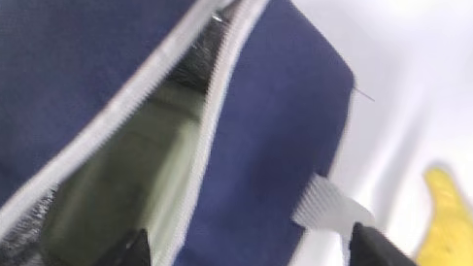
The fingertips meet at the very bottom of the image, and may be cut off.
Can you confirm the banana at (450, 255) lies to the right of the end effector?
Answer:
Yes.
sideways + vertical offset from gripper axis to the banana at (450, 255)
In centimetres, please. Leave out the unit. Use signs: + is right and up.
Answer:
(11.1, -8.0)
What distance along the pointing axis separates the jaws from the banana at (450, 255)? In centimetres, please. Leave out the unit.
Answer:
11.2
